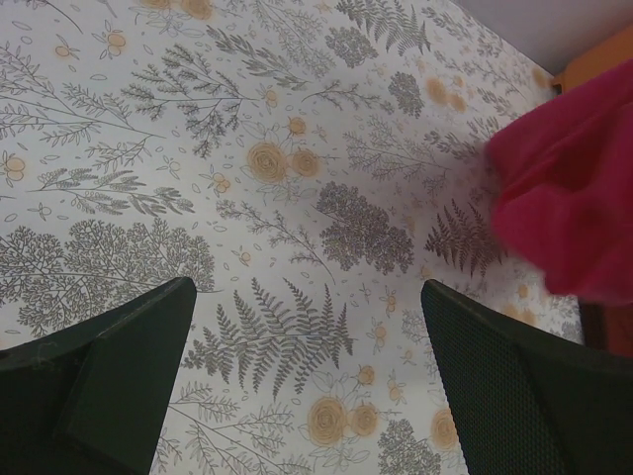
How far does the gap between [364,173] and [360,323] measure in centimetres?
15.8

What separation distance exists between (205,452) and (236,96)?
29.9 centimetres

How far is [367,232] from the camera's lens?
0.403 metres

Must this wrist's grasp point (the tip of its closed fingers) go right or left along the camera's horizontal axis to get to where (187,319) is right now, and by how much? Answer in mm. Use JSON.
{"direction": "left", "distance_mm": 44}

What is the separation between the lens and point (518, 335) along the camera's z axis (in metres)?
0.089

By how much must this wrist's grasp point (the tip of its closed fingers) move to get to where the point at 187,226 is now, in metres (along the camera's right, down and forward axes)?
(-0.096, -0.030, 0.162)

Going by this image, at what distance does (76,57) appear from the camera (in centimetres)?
29.5

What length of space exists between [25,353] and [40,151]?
25.1cm

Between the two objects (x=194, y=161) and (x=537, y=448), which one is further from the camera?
(x=194, y=161)

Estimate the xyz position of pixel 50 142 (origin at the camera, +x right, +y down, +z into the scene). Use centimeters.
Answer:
(-18.5, -7.1, 27.5)

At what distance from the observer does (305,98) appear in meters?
0.399

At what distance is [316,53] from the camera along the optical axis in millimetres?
421

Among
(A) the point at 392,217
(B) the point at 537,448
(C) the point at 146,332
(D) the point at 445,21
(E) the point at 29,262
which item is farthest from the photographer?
(D) the point at 445,21

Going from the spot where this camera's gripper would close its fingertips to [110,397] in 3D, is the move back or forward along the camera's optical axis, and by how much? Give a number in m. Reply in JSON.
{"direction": "back", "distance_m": 0.060}

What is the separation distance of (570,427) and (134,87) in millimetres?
347

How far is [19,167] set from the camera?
262 mm

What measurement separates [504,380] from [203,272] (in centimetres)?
25.8

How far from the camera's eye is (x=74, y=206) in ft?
0.898

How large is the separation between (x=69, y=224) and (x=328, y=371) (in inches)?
9.41

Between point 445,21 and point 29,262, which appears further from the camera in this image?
point 445,21

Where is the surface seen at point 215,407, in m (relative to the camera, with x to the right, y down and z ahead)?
(-0.071, 0.126, 0.293)

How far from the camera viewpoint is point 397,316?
39.9 centimetres

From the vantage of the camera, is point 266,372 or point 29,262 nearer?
point 29,262

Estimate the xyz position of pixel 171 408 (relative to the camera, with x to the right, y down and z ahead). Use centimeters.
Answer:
(-9.9, 12.1, 27.8)

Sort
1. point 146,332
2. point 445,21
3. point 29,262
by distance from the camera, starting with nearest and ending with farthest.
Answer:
1. point 146,332
2. point 29,262
3. point 445,21

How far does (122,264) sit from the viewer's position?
0.281 metres

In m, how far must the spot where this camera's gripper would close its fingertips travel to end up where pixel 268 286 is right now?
0.190
